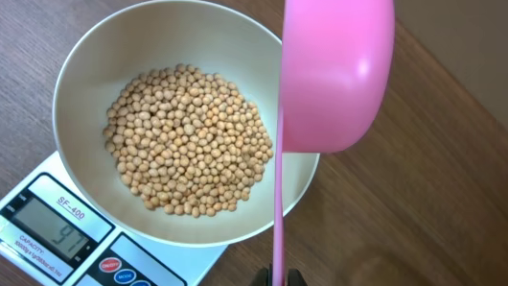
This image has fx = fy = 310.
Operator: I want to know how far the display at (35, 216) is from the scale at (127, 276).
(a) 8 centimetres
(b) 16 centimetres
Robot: a
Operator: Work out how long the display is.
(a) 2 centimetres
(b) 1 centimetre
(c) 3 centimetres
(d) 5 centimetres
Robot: d
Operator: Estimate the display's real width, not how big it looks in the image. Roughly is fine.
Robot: 2 centimetres
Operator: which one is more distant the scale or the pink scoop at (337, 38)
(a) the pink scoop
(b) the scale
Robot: b
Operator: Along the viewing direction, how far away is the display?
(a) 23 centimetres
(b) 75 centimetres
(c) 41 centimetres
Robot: a
